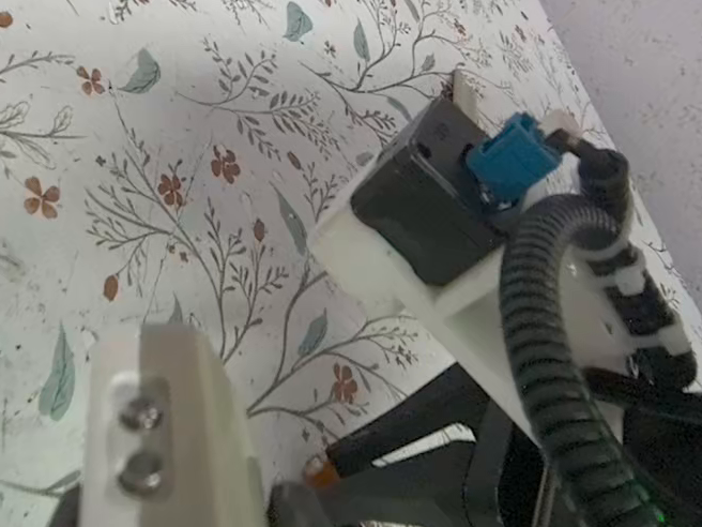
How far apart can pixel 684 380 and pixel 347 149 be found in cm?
20.6

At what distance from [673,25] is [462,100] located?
36.2 centimetres

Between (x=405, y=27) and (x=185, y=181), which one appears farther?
(x=405, y=27)

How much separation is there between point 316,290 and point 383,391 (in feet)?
0.163

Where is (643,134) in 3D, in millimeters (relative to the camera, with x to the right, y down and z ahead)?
(280, -127, 786)

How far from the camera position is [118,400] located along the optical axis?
0.257 feet

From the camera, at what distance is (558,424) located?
0.136m

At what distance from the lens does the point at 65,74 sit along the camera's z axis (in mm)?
243

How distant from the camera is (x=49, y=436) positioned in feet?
0.665

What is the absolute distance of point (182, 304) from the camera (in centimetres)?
25.7

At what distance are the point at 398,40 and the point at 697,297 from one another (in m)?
0.446

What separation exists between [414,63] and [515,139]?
317mm

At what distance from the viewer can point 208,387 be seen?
83 millimetres

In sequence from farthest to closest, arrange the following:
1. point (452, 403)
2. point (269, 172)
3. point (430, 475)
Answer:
1. point (269, 172)
2. point (452, 403)
3. point (430, 475)

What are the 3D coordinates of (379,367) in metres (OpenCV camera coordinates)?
(0.008, 0.040, 0.337)

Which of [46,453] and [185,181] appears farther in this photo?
[185,181]

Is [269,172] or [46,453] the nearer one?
[46,453]

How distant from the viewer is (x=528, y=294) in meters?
0.150

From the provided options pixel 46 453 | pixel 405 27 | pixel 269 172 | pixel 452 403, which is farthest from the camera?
pixel 405 27

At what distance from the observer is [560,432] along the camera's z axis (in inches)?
5.32

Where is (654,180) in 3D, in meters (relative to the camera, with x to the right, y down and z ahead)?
(0.286, -0.084, 0.786)

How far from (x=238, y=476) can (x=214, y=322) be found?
0.623ft

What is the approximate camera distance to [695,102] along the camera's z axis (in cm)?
76.0
